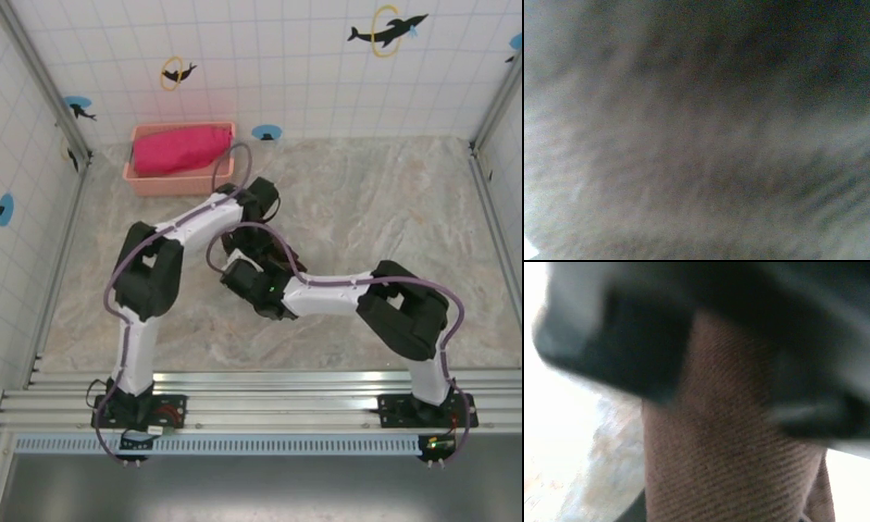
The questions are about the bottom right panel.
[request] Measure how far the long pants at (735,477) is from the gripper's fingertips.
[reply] Around 5.1 cm
